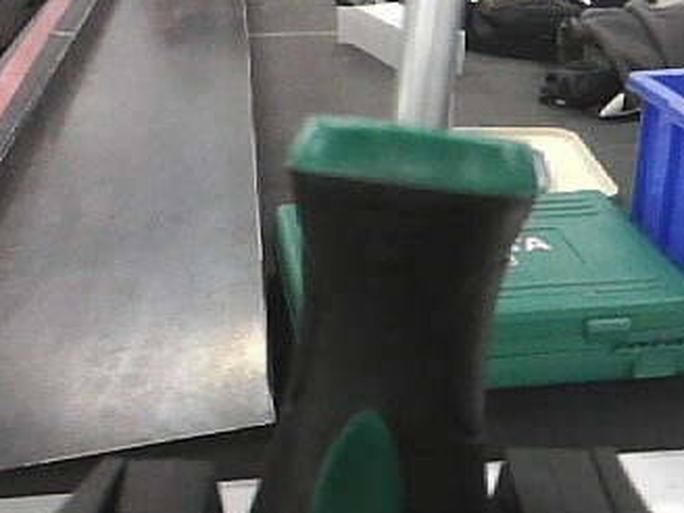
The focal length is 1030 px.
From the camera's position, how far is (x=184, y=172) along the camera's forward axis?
3.971 feet

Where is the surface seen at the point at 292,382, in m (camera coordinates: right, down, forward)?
(-0.005, 0.014, 0.113)

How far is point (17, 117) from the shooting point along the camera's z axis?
1.371 m

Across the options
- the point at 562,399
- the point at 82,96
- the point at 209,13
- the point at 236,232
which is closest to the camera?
the point at 562,399

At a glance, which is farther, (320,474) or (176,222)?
(176,222)

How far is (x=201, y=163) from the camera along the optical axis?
1226 mm

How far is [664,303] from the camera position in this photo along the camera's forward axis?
0.823m

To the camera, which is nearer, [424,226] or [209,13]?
[424,226]

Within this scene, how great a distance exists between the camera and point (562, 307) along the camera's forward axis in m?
0.814

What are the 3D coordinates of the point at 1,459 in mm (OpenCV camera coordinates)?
(-232, 139, 708)

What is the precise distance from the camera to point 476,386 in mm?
107

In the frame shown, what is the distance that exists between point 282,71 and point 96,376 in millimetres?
1015

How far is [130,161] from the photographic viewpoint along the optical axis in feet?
4.125

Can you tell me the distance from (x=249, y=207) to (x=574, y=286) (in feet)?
1.273

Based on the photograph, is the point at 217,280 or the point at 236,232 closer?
the point at 217,280

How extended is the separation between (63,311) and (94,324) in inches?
1.73

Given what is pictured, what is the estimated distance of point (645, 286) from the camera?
84.6 cm

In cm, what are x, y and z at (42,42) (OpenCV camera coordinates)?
(-53.6, -38.4, 187.1)

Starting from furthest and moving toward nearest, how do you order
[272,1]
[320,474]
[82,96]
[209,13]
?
[272,1] → [209,13] → [82,96] → [320,474]

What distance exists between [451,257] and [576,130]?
4.605 feet

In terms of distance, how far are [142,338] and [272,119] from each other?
0.695m

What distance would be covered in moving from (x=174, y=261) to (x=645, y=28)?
0.894 metres

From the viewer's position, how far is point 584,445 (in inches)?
32.18
